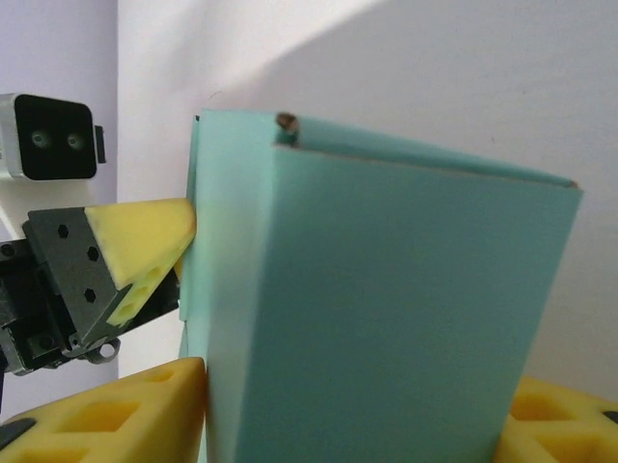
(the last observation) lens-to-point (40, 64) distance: 0.496 meters.
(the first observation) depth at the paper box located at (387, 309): 0.050 meters.
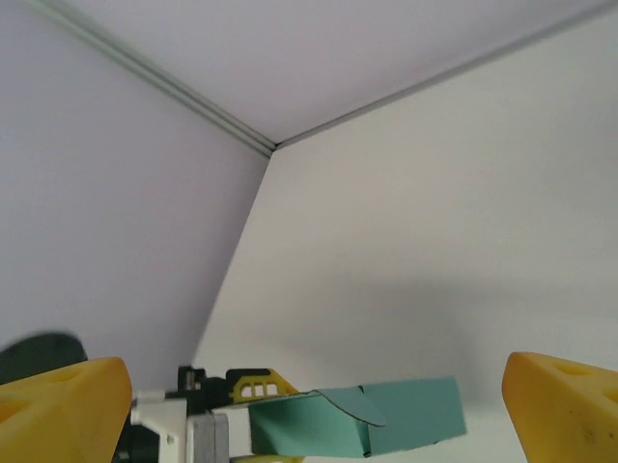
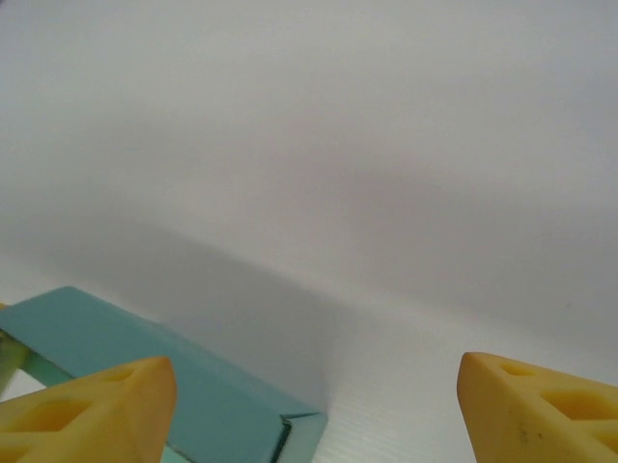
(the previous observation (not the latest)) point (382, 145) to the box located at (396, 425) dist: 0.426 meters.
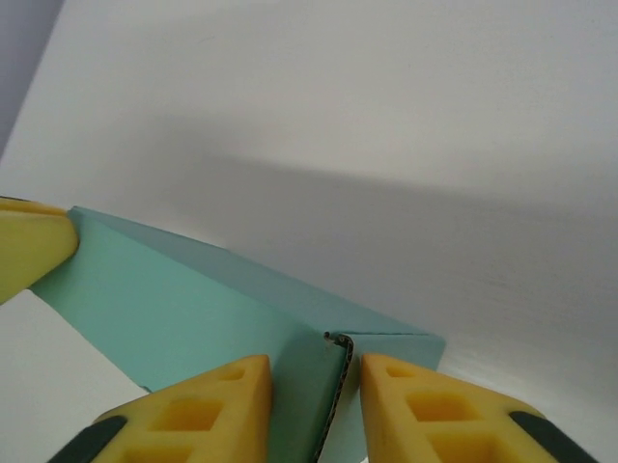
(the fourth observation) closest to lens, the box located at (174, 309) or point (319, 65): The box located at (174, 309).
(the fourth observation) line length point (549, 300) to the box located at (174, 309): 0.145 meters.
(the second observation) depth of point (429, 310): 0.389 meters.
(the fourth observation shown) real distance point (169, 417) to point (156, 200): 0.259 meters.
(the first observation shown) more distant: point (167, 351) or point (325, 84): Point (167, 351).
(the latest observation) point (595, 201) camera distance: 0.153 meters.
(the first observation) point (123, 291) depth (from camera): 0.149 meters.
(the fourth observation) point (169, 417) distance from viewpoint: 0.069 meters.
